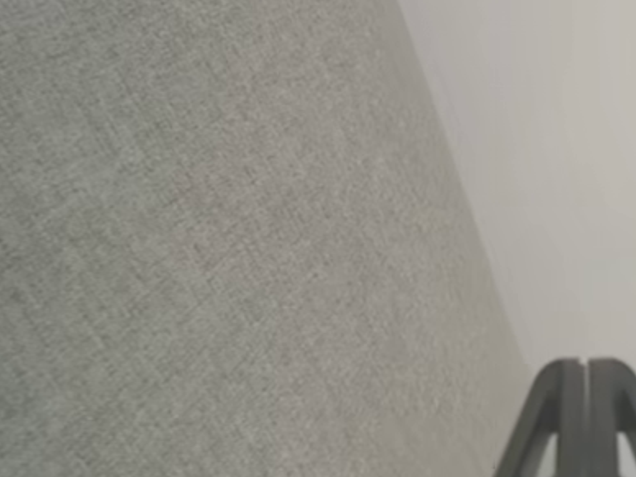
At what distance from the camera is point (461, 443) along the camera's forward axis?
0.342m

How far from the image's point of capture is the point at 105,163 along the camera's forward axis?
21.2cm

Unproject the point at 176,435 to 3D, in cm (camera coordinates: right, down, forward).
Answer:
(-3.2, 4.7, 21.1)

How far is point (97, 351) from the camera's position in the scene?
199 millimetres

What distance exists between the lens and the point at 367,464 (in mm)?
274

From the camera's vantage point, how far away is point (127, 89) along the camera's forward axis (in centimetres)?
22.3

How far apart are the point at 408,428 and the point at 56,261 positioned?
0.150 metres

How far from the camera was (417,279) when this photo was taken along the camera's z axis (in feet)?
1.109

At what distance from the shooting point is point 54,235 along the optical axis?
196 millimetres

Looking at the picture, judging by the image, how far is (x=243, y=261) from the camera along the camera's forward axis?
0.244 metres

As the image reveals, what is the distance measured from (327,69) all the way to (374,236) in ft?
0.211

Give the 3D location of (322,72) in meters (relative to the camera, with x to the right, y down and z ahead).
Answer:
(0.001, -0.061, 0.308)

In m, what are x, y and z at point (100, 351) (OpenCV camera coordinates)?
(-0.045, 0.025, 0.200)

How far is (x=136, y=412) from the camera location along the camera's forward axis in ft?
0.667
